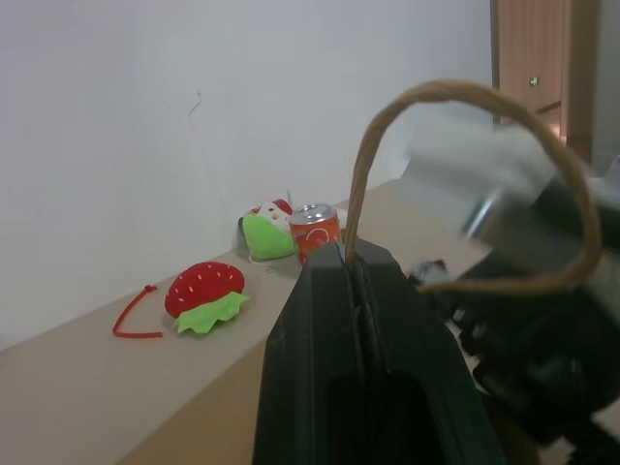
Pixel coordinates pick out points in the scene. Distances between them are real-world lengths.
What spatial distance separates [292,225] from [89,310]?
297mm

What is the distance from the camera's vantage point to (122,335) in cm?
44.4

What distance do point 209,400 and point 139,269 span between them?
0.957 ft

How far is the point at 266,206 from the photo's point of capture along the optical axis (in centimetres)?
58.9

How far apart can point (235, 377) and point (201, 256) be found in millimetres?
295

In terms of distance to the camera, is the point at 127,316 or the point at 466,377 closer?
the point at 466,377

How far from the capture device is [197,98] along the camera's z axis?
0.57m

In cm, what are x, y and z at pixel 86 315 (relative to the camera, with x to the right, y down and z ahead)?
(-29.8, 10.8, 51.0)

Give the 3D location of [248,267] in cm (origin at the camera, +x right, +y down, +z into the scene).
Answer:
(-9.0, 4.8, 55.9)

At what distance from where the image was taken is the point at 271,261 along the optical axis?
1.850 ft

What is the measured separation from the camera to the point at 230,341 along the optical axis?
0.40 m

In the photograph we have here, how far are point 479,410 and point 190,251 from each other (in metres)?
0.57

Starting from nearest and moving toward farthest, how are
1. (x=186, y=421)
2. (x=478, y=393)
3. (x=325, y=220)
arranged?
(x=478, y=393)
(x=186, y=421)
(x=325, y=220)

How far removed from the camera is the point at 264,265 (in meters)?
0.56

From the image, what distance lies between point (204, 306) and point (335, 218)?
19.1 cm

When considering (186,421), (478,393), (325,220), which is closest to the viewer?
(478,393)

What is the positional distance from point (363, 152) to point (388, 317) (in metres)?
0.04

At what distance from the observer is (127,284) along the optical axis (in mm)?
539

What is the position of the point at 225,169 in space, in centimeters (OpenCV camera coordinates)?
(-13.5, -10.4, 61.3)

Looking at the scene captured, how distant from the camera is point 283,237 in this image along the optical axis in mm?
551

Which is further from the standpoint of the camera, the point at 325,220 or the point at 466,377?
the point at 325,220

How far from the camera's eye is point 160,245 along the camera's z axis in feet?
1.84

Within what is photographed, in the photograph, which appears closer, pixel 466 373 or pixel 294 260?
pixel 466 373
